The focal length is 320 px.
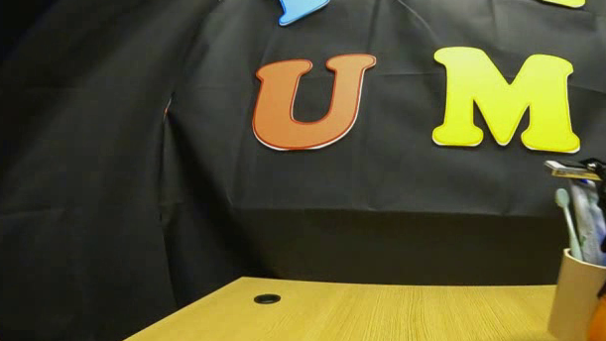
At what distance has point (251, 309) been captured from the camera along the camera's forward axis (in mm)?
484

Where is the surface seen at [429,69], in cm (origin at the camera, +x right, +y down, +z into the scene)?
(27.0, -28.6, 67.8)

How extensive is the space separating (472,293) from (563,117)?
521 mm

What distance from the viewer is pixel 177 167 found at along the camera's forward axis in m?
0.731

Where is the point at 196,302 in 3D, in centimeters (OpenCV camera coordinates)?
(-21.6, 24.7, 51.3)

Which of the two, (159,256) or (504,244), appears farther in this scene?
(159,256)

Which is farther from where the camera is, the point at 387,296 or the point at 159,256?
the point at 159,256

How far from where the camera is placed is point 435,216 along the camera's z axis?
0.601 metres

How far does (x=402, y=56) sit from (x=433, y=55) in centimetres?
7.6

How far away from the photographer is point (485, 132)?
60.9 cm

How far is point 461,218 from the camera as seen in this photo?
58.4 cm

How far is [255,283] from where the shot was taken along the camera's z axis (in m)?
0.644

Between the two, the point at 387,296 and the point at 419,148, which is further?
the point at 419,148

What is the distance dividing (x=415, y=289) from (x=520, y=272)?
248 mm

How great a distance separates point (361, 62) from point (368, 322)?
650 mm

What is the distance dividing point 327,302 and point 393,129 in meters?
0.432

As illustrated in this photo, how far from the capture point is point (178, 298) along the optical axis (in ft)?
2.225

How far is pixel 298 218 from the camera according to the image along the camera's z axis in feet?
2.227

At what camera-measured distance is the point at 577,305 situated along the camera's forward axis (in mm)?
188

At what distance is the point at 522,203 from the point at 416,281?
308 mm

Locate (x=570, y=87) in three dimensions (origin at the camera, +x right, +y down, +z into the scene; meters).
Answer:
(0.595, -0.285, 0.541)
